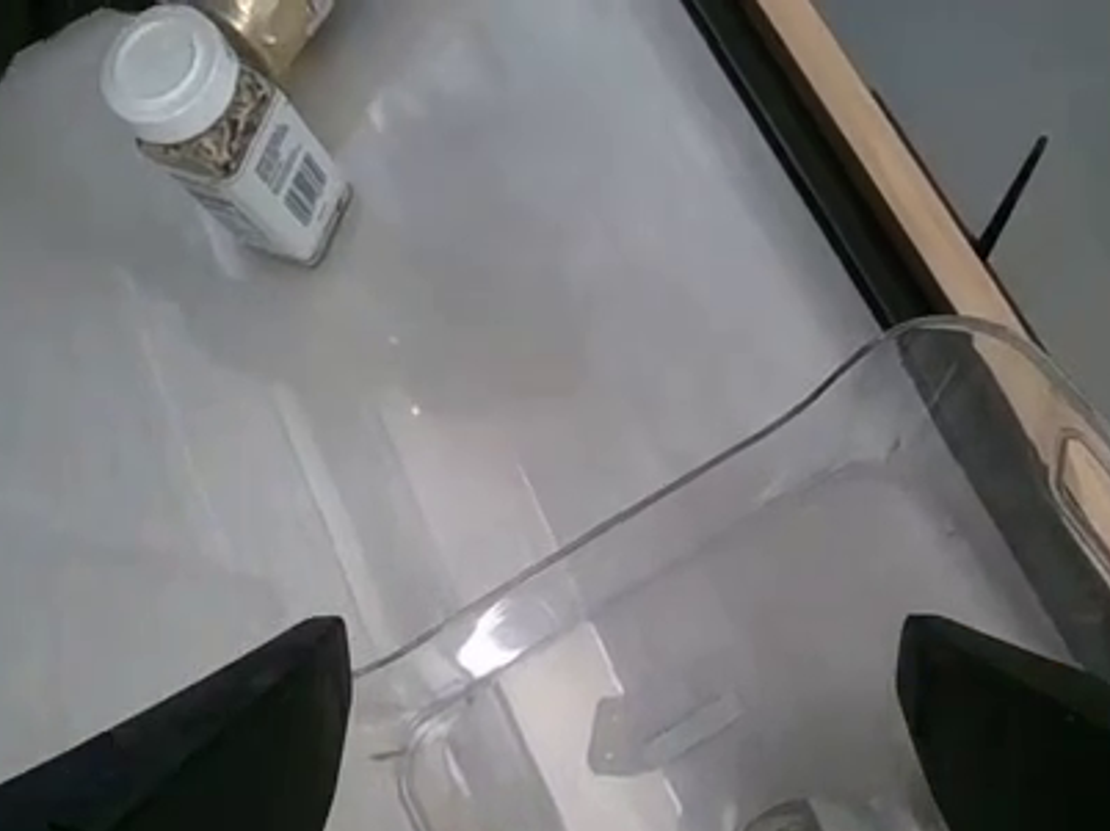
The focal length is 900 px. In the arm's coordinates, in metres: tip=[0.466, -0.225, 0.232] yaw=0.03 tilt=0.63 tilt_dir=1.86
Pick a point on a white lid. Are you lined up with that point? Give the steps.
White lid: at (167, 64)
Going straight down, the gripper lands at: (690, 699)
Gap right in the image ≈ -0.161 m
Gap up in the image ≈ 0.204 m
Image right, in the arm's axes = (cos(yaw), sin(yaw)) = (cos(0.03), sin(0.03)) = (1.000, 0.030)
Image up, in the arm's axes = (-sin(yaw), cos(yaw)) = (-0.030, 1.000)
Move = gap right × image right + gap up × image up = -0.161 × (1.000, 0.030) + 0.204 × (-0.030, 1.000) = (-0.167, 0.199) m
New position = tip + move = (0.466, -0.225) + (-0.167, 0.199) = (0.299, -0.026) m
Distance to move = √((-0.167)² + 0.199²) = 0.260 m
Lined up (within 0.02 m)? 0.260 ≥ 0.02, so no
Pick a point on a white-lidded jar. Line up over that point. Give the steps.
White-lidded jar: at (216, 125)
Going straight down, the gripper lands at: (690, 699)
Gap right in the image ≈ -0.150 m
Gap up in the image ≈ 0.190 m
Image right, in the arm's axes = (cos(yaw), sin(yaw)) = (cos(0.03), sin(0.03)) = (1.000, 0.030)
Image up, in the arm's axes = (-sin(yaw), cos(yaw)) = (-0.030, 1.000)
Move = gap right × image right + gap up × image up = -0.150 × (1.000, 0.030) + 0.190 × (-0.030, 1.000) = (-0.156, 0.185) m
New position = tip + move = (0.466, -0.225) + (-0.156, 0.185) = (0.310, -0.040) m
Distance to move = √((-0.156)² + 0.185²) = 0.242 m
Already lined up (within 0.02 m)? 0.242 ≥ 0.02, so no
